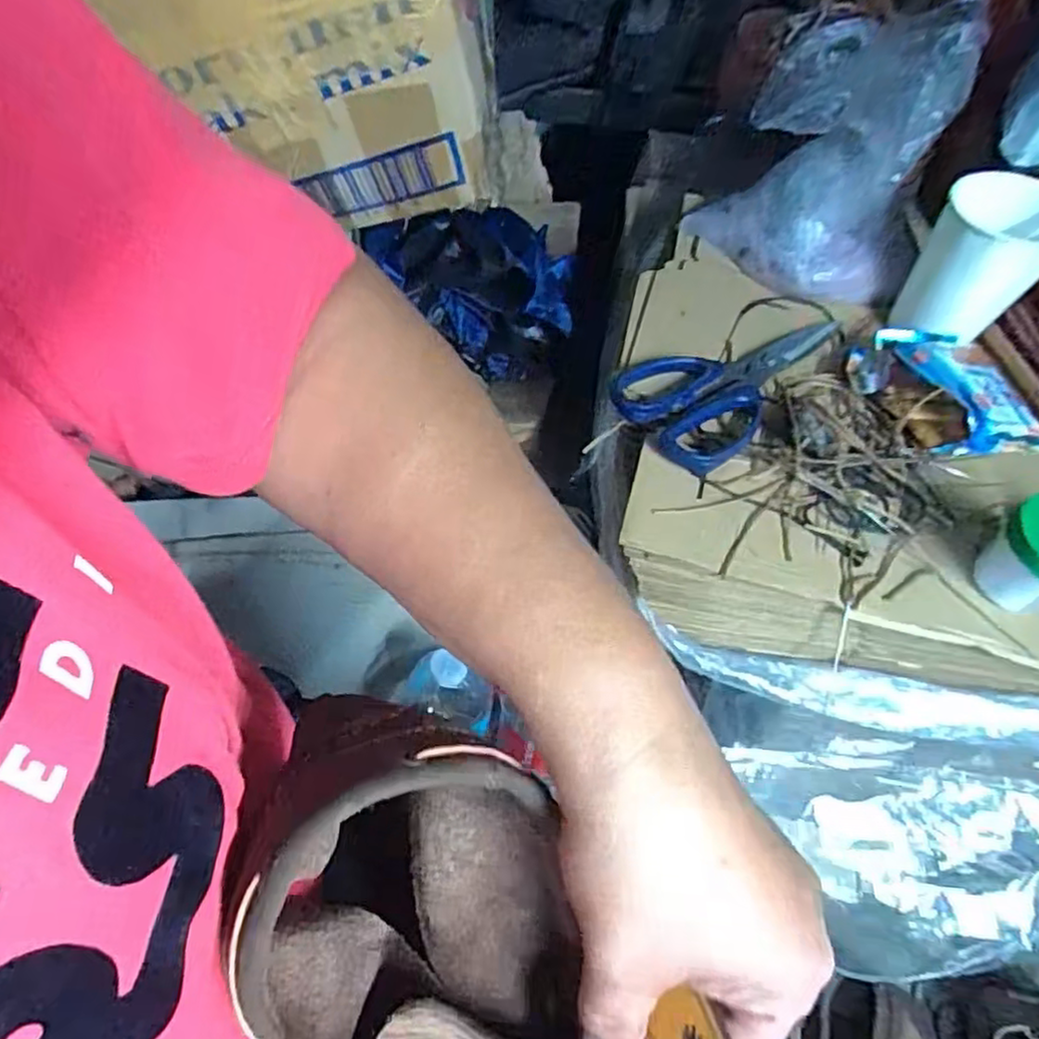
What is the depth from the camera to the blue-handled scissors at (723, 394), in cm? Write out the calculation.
Edges: (612, 382), (835, 333)
Real size parallel to the image plane ≈ 14.4 cm
Size in the image = sqrt((835 - 612)^2 + (382 - 333)^2) = 228 px
Focal length ≈ 670 px
Distance = focal length * real size / size in the image = 670 * 14.4 / 228 = 42.3 cm
